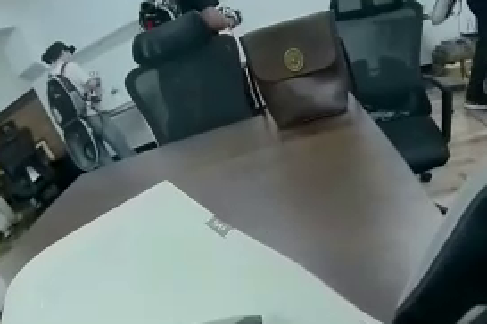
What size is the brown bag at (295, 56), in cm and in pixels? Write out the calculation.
True size ≈ 18.0 cm
Edges: (285, 21), (312, 117)
Size in pixels = √((312 − 285)² + (117 − 21)²) = 100 px
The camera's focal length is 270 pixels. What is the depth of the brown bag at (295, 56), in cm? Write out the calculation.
Depth = focal length × true size ÷ size in pixels = 270 × 18.0 ÷ 100 = 48.6 cm
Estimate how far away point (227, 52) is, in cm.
104.9
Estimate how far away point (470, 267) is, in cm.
10.7
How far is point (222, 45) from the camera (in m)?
1.041
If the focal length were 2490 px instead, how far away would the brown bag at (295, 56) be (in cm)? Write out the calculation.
Depth = focal length × true size ÷ size in pixels = 2490 × 18.0 ÷ 100 = 448.2 cm
